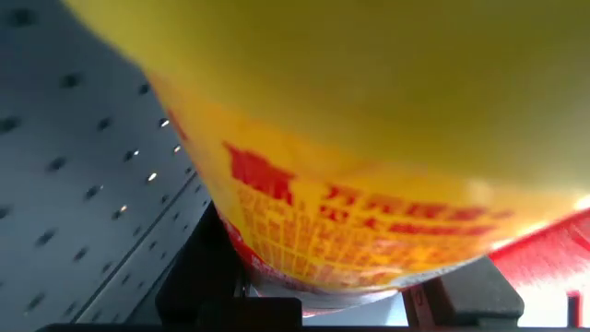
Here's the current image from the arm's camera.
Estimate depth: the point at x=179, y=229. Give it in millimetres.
Roughly 226 mm.
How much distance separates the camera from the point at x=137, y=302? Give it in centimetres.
Roughly 21.3 cm.
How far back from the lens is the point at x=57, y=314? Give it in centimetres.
Roughly 15.3 cm.
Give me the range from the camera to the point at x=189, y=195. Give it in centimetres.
Roughly 22.0 cm.
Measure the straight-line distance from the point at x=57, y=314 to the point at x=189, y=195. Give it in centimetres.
Roughly 9.8 cm.
